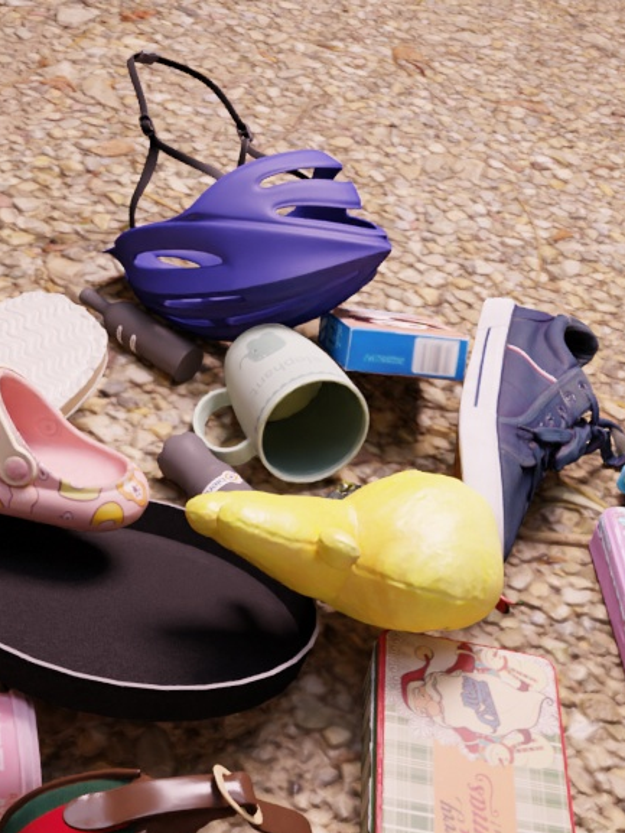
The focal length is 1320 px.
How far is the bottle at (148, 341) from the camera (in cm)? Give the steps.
Opposite edges: (80, 290), (197, 372)
Actual span ≈ 10.8 cm
Span in the image = √((197 − 80)² + (372 − 290)²) = 143 px
Depth = focal length × actual span / span in the image = 1320 × 10.8 / 143 = 99.7 cm
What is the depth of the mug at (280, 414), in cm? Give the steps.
Opposite edges: (223, 361), (364, 441)
Actual span ≈ 11.4 cm
Span in the image = √((364 − 223)² + (441 − 361)²) = 162 px
Depth = focal length × actual span / span in the image = 1320 × 11.4 / 162 = 92.9 cm
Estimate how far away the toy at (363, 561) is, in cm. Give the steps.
Opposite edges: (190, 524), (500, 524)
Actual span ≈ 18.0 cm
Span in the image = 500 − 190 = 310 px
Depth = focal length × actual span / span in the image = 1320 × 18.0 / 310 = 76.6 cm
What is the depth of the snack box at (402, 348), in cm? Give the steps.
Opposite edges: (319, 336), (467, 351)
Actual span ≈ 11.1 cm
Span in the image = √((467 − 319)² + (351 − 336)²) = 149 px
Depth = focal length × actual span / span in the image = 1320 × 11.1 / 149 = 98.3 cm
